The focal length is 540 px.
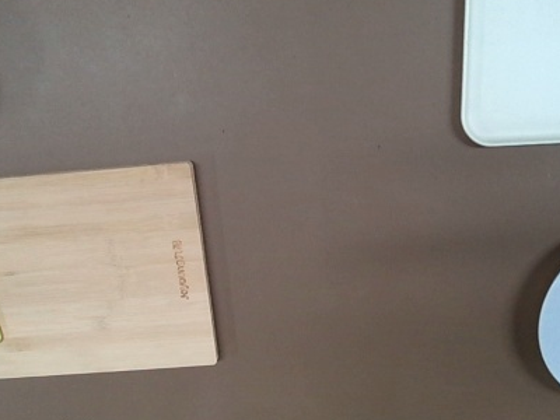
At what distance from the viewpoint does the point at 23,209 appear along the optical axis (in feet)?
1.959

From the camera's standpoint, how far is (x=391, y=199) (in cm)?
60.0

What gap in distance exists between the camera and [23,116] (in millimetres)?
590

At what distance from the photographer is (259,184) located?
0.600m

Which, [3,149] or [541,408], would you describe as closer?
[3,149]

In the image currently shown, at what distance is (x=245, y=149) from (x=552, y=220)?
1.151ft

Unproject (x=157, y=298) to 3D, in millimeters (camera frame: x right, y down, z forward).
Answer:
(-140, 102, 616)

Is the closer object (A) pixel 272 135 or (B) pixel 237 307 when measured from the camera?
(A) pixel 272 135

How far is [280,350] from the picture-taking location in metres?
0.640

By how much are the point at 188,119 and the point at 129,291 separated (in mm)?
205

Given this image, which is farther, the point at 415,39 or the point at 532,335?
the point at 532,335

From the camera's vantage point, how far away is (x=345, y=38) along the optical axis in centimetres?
56.8

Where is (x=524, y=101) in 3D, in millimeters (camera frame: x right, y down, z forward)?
(256, -113, 573)

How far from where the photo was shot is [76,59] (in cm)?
57.7

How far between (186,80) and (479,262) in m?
0.380

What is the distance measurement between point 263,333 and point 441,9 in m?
0.401

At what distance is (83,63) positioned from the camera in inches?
22.73

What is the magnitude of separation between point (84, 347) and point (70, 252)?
0.117m

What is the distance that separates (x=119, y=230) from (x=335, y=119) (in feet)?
0.864

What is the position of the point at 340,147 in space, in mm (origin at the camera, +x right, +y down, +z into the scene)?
(65, -66, 590)

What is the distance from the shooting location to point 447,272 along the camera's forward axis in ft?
2.023
